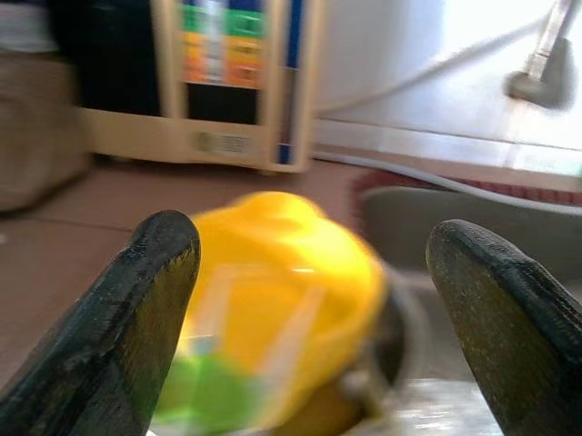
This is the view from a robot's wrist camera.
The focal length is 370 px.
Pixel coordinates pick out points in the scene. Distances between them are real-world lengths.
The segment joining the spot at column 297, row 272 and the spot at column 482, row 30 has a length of 42.1 cm.
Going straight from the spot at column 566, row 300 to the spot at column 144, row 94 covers 33.7 cm.
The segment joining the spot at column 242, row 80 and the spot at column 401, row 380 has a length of 26.1 cm.
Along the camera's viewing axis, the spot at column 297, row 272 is 18.6 cm out.
